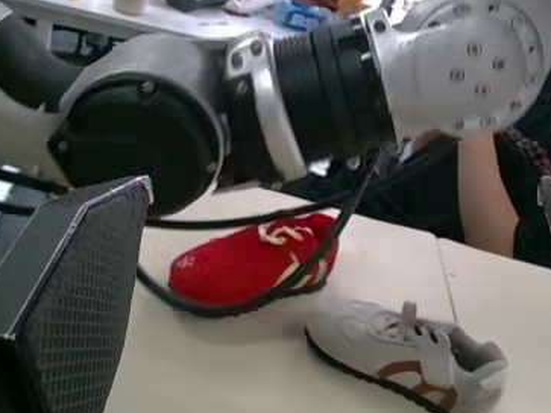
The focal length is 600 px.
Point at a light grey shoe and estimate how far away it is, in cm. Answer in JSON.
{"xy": [425, 362], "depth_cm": 45.1}
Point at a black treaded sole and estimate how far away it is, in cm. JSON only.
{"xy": [403, 392], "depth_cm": 46.9}
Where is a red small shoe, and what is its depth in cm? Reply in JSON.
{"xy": [234, 267], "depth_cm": 50.1}
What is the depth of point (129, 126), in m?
0.23
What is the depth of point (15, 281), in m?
0.07
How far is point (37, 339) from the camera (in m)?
0.06
